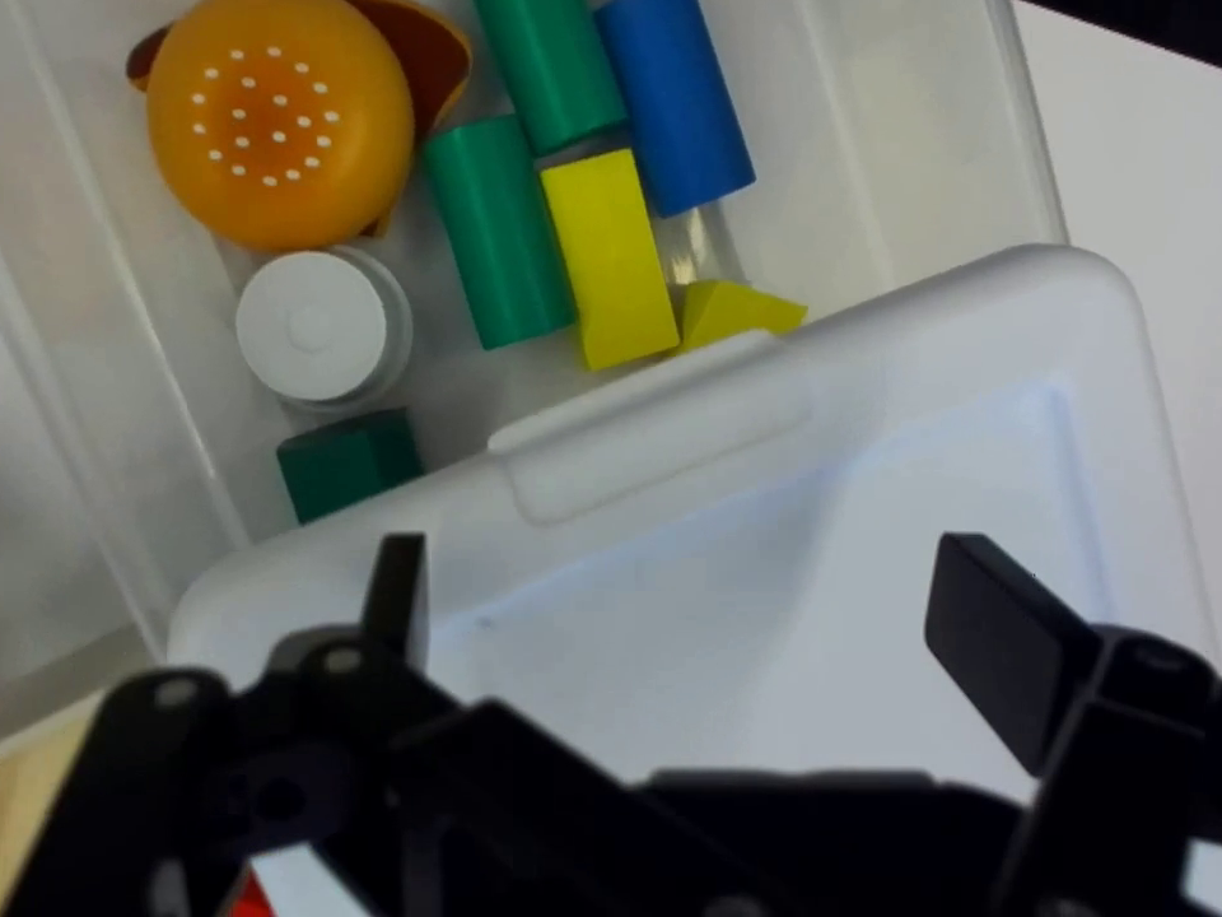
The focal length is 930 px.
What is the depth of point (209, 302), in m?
0.266
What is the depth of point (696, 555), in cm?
17.3
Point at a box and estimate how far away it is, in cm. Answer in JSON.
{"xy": [900, 166], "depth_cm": 28.6}
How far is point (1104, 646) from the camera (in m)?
0.120
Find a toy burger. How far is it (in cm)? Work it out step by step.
Pixel: (281, 127)
Endpoints: (149, 125), (437, 125)
Apparent size = 437 - 149 = 288 px
True size ≈ 7.2 cm
Distance = focal length × true size / apparent size = 930 × 7.2 / 288 = 23.2 cm
